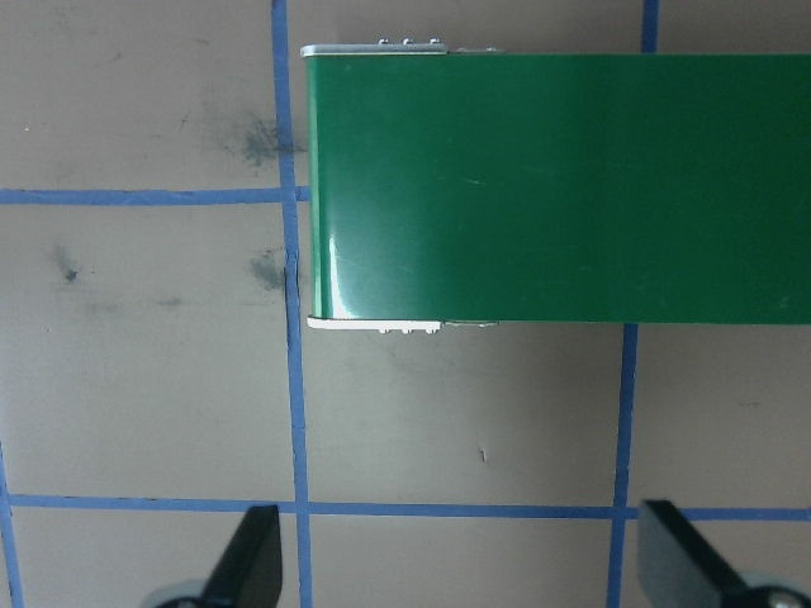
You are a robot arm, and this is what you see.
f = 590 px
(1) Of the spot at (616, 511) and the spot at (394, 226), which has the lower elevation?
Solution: the spot at (616, 511)
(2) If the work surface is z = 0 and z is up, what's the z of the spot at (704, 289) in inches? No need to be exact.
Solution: approx. 3 in
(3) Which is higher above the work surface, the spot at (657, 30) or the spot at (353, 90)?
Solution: the spot at (353, 90)
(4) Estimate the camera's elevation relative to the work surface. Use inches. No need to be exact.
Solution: approx. 16 in
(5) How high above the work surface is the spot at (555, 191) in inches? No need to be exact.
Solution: approx. 3 in
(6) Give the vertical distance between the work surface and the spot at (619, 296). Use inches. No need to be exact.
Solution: approx. 3 in
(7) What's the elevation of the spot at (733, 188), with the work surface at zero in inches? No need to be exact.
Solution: approx. 3 in
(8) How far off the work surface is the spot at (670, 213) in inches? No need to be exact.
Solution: approx. 3 in
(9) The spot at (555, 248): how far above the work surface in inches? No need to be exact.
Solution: approx. 3 in
